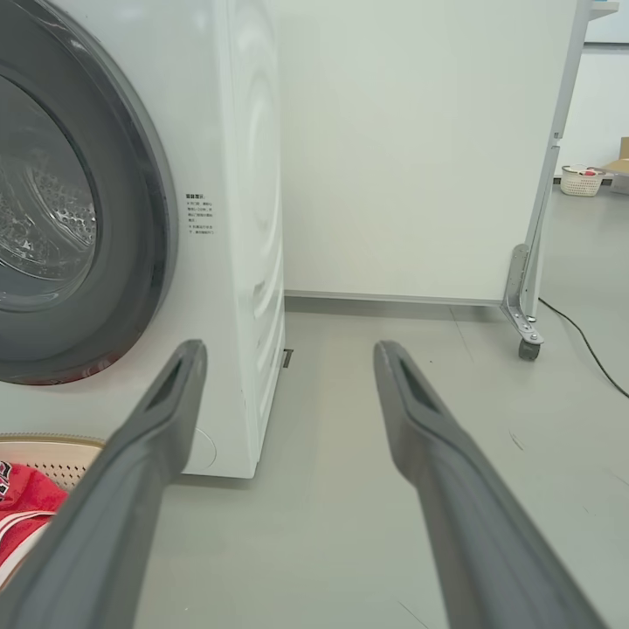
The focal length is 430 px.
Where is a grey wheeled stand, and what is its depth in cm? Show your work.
Position in the image: (523, 320)
Edges: (511, 255), (527, 360)
Size in the image = sqrt((527 - 511)^2 + (360 - 255)^2) = 106 px
True size ≈ 27.8 cm
Depth = focal length * true size / size in the image = 430 * 27.8 / 106 = 112.8 cm
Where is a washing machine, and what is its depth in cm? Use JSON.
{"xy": [38, 154], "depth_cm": 51.2}
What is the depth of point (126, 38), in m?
0.423
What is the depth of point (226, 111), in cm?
46.2
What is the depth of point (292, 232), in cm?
116.6
